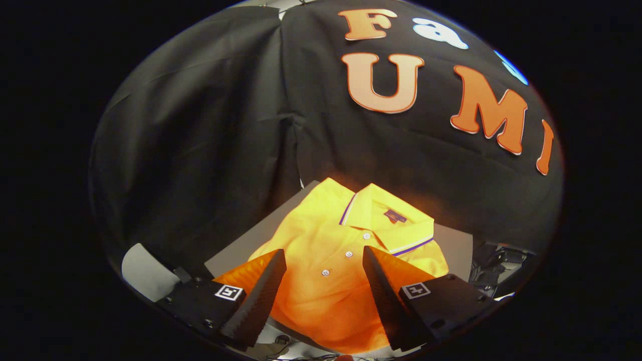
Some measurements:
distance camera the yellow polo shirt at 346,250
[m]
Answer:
0.232 metres
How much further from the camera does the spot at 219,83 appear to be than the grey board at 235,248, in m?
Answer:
0.133 metres
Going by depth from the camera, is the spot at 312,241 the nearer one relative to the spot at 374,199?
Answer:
Yes
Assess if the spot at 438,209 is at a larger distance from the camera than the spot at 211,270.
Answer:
Yes
